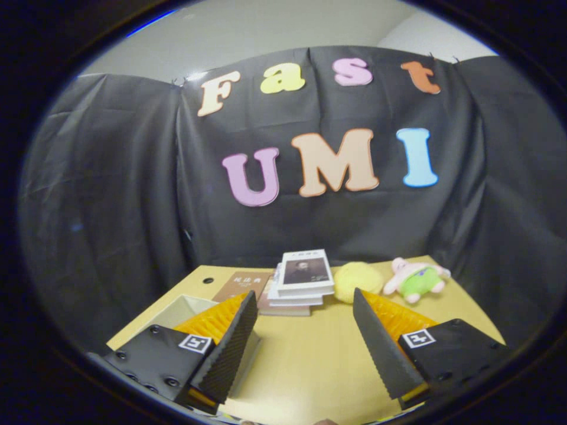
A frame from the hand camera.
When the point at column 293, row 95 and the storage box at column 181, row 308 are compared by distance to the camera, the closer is the storage box at column 181, row 308.
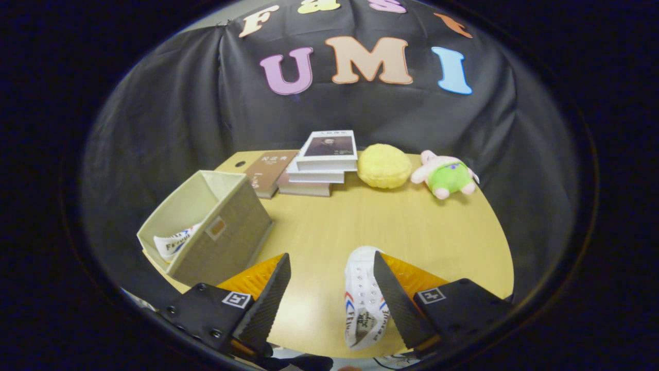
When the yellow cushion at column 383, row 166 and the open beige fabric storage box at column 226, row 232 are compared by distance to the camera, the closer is the open beige fabric storage box.
